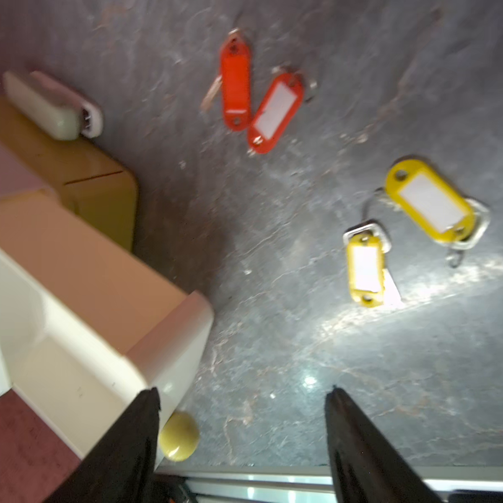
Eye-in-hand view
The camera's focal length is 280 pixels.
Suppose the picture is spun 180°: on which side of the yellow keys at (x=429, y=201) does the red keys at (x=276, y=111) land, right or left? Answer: right
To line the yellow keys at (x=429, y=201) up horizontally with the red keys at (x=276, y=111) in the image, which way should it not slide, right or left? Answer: right
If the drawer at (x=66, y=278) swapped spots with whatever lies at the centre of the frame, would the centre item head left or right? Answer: left
